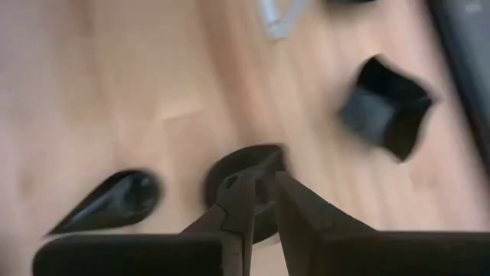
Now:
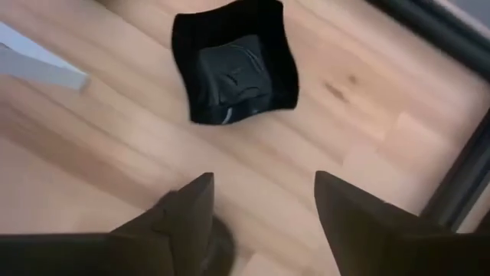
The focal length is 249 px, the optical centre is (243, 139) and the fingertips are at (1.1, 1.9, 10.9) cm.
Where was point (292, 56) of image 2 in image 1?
[415, 138]
